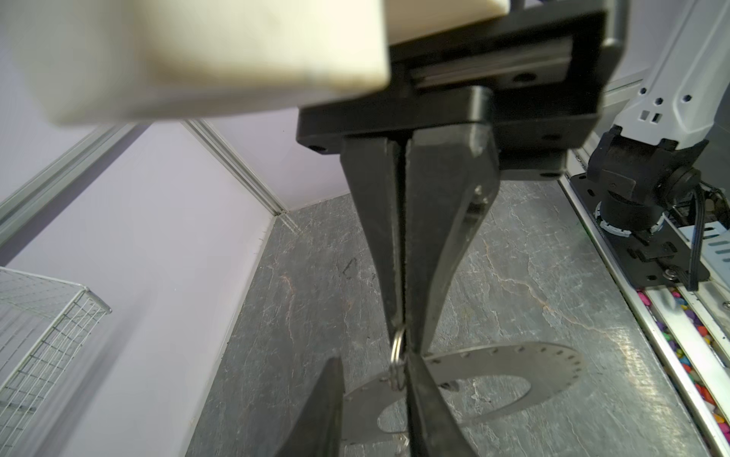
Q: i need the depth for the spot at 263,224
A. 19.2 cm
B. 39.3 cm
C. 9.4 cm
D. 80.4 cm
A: D
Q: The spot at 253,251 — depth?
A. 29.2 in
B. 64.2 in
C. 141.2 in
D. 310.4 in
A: A
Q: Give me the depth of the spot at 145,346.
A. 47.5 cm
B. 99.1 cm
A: A
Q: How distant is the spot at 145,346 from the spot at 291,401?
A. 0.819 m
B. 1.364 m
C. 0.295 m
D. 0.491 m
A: C
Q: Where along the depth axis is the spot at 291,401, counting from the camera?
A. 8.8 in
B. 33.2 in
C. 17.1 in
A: C
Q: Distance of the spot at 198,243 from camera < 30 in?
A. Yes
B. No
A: A
